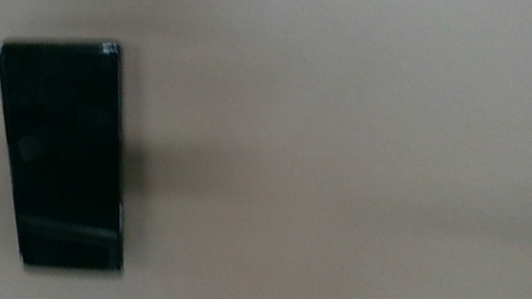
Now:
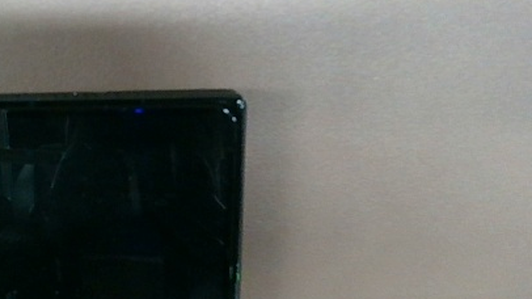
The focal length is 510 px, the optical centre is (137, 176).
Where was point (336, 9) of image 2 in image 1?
[181, 21]
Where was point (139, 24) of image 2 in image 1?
[99, 18]
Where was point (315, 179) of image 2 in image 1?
[170, 93]
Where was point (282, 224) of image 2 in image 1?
[155, 112]
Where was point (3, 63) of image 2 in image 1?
[42, 27]
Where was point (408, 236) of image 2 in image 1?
[212, 125]
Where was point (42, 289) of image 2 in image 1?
[49, 124]
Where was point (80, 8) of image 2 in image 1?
[76, 9]
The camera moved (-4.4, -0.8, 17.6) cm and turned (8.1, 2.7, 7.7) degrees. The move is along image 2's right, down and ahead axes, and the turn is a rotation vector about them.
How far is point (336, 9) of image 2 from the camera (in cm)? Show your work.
Same point in image 1: (181, 21)
Lens distortion: small
Without the rotation = (181, 21) rotated by (-8.1, -2.7, -7.7) degrees = (140, 94)
Shift in x = 140 - 336 = -196 px
Pixels from centre = 140 - 137 = 3 px
Depth = (focal length * move right - pixels from centre * move ahead) / shift = (510 * (-4.4) - 3 * 17.6) / (-196) = (-2244 - 52.8) / (-196) = -2296.8 / (-196) = 11.7 cm
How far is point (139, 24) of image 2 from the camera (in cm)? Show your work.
Same point in image 1: (99, 18)
Lens distortion: small
Without the rotation = (99, 18) rotated by (-8.1, -2.7, -7.7) degrees = (61, 101)
Shift in x = 61 - 139 = -78 px
Pixels from centre = 61 - 137 = -76 px
Depth = (focal length * move right - pixels from centre * move ahead) / shift = (510 * (-4.4) - (-76) * 17.6) / (-78) = (-2244 - (-1337.6)) / (-78) = -906.4 / (-78) = 11.6 cm
